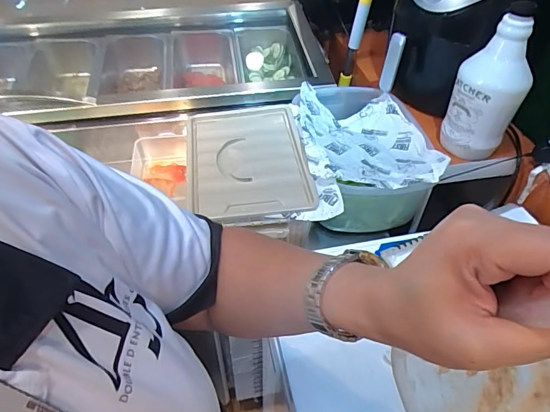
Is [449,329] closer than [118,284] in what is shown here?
Yes

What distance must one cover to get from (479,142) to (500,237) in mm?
702

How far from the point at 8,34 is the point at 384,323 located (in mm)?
1257

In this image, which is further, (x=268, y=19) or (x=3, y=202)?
(x=268, y=19)

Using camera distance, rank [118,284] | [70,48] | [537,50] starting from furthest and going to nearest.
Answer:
[70,48] → [537,50] → [118,284]

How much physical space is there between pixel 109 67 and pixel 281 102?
52.7 centimetres

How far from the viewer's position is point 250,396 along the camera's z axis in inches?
46.12

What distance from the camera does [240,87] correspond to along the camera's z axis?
0.944 m

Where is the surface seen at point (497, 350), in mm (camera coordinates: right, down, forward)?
(100, 65, 186)

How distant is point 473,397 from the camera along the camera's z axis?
1.100 feet

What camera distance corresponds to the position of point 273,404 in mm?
1342

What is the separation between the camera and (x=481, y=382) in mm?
337

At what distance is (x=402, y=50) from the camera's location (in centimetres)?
86.9

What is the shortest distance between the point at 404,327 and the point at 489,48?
696 millimetres

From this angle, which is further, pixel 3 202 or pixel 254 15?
pixel 254 15

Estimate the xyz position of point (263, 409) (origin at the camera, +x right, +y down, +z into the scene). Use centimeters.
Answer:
(-3.8, 65.3, 132.6)

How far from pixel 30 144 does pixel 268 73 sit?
1000 mm

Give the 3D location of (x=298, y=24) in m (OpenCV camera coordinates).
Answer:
(0.064, -0.506, 1.149)

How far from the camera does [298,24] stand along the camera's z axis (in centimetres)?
115.4

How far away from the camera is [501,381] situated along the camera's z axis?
1.109 feet

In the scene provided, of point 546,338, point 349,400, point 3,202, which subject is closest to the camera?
point 546,338

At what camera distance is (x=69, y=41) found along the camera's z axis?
1.074 meters

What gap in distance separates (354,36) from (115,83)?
0.636 metres
